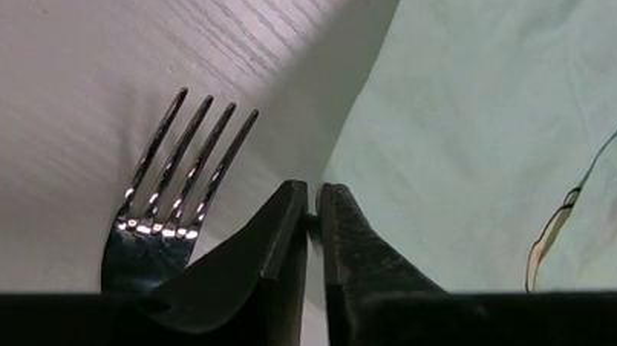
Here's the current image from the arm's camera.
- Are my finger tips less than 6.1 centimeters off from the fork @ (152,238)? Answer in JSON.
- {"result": true}
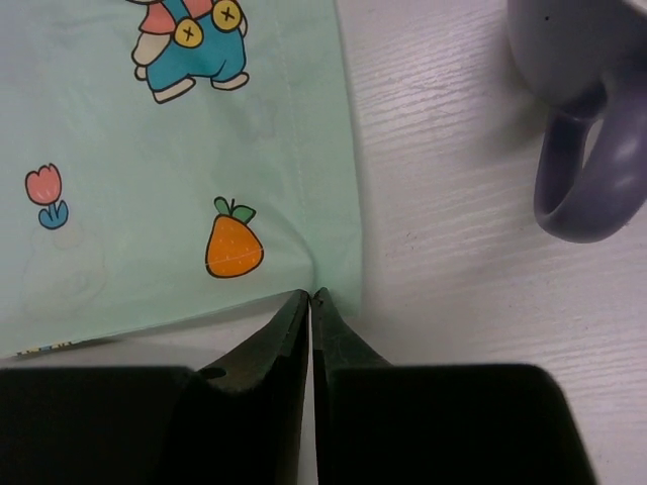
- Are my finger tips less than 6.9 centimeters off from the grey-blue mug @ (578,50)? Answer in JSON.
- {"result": false}
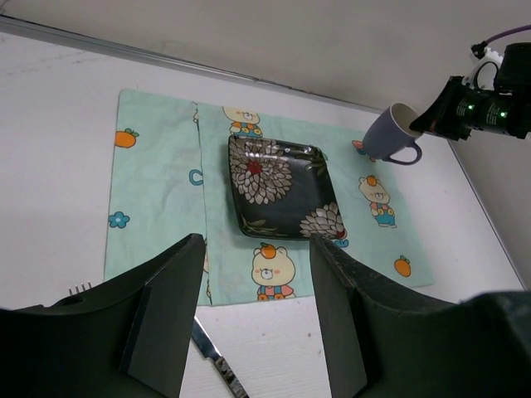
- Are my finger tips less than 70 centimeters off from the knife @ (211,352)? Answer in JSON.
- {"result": true}
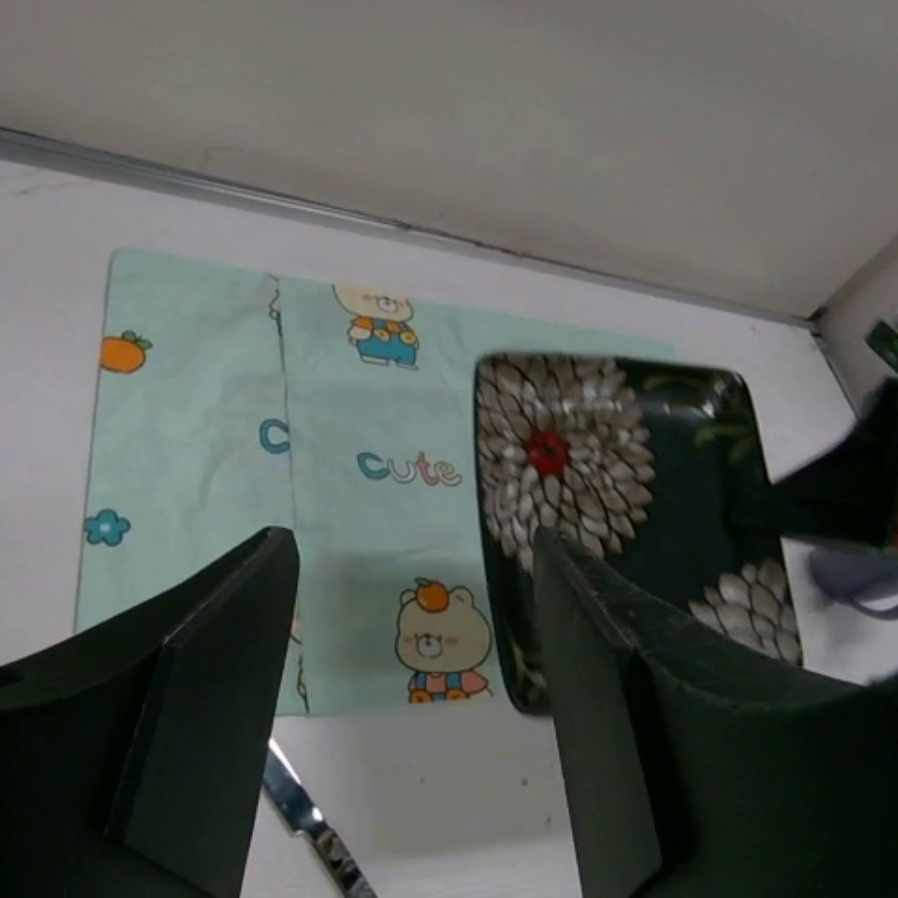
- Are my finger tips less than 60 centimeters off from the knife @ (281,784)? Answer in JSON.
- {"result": true}
